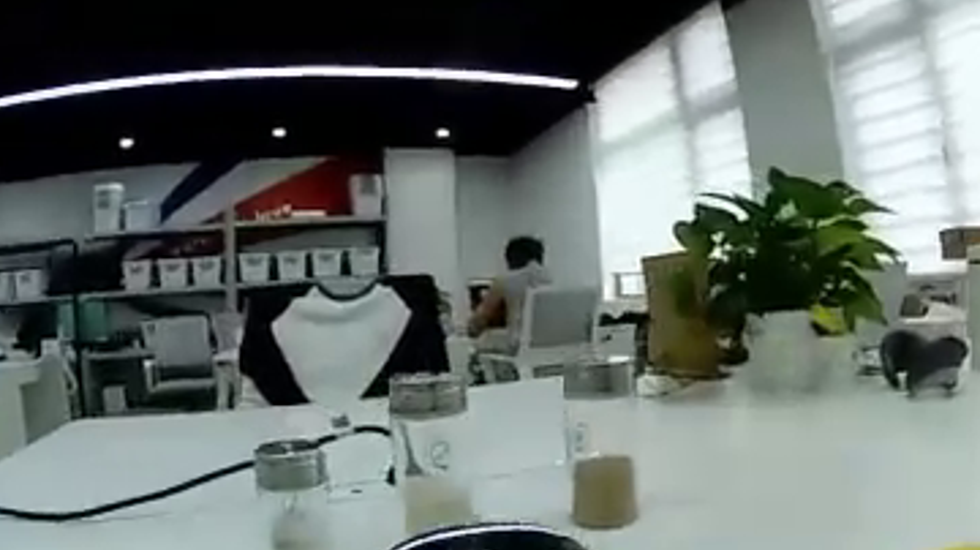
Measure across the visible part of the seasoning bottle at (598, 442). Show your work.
True size ≈ 4.9 cm
Edge pixels: (568, 443), (636, 441)
Size in the image = sqrt((636 - 568)^2 + (443 - 441)^2) = 68 px
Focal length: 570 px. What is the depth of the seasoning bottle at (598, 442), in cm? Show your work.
Depth = focal length * true size / size in the image = 570 * 4.9 / 68 = 41.1 cm
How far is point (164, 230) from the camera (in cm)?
455.1
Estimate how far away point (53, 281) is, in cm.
292.4
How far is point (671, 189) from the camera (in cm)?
356.4
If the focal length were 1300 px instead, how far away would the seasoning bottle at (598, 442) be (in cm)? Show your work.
Depth = focal length * true size / size in the image = 1300 * 4.9 / 68 = 93.7 cm
